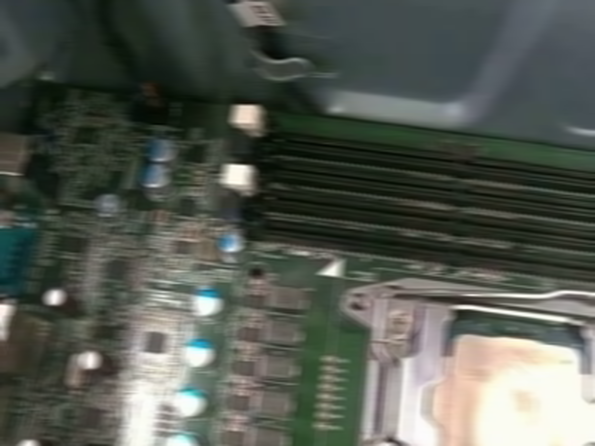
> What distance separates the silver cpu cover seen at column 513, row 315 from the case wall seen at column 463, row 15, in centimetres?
8.6 cm.
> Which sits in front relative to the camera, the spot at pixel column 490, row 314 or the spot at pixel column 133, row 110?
The spot at pixel column 490, row 314.
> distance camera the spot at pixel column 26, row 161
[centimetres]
16.8 cm.
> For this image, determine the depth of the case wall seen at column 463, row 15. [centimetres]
15.7 cm.
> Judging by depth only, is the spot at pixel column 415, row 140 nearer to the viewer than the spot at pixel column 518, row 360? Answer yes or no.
No.
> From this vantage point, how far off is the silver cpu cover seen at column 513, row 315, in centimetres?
17.4 cm.
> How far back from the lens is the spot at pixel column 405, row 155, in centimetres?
19.4 cm.
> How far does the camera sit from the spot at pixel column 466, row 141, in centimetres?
19.7 cm.
